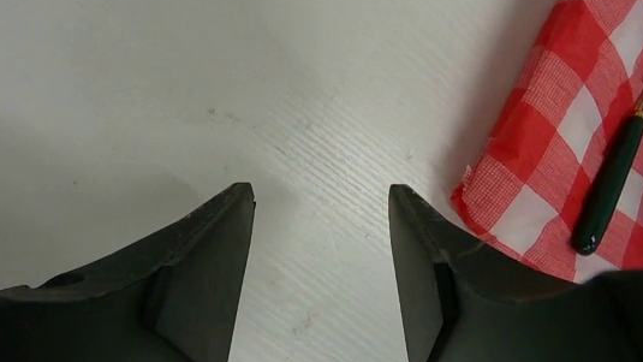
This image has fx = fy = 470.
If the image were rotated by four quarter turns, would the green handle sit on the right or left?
right

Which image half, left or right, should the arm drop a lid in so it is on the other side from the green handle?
left

